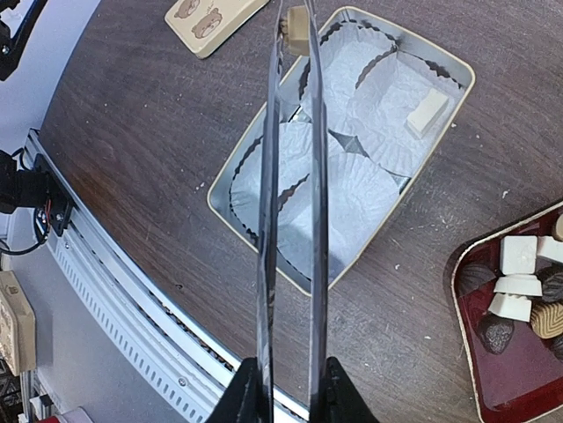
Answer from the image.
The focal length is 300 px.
Question: What's the depth of the point at column 264, row 63 in this frame?
Answer: 267 mm

Question: Measure the point at column 467, row 153 to the lid seen at column 211, row 18, straight line.
Answer: 292 mm

Question: Need the closer of the red tray seen at column 520, row 380 and the lid seen at column 211, row 18 to the camera.
Answer: the red tray

Question: Depth of the point at column 108, row 129 from the viewer?
Answer: 352 mm

Question: Which is closer to where the photo was taken from, the point at column 44, row 292 or the point at column 187, row 252?
Answer: the point at column 187, row 252

